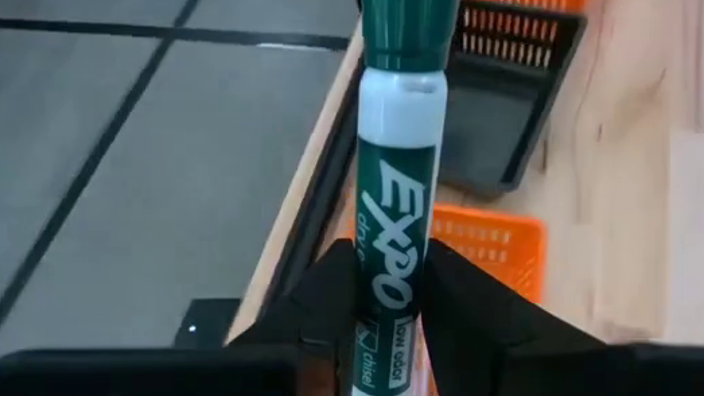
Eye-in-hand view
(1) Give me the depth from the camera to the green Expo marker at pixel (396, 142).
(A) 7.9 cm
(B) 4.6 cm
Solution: A
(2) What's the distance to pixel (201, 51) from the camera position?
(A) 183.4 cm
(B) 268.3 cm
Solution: A
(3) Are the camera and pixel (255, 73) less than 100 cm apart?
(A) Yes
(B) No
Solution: B
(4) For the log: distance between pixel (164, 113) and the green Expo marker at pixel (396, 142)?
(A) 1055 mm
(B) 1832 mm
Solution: B
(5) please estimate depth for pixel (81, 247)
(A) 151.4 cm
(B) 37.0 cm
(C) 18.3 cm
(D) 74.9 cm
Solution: A
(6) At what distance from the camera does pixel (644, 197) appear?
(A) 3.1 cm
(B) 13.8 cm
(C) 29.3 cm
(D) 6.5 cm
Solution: C
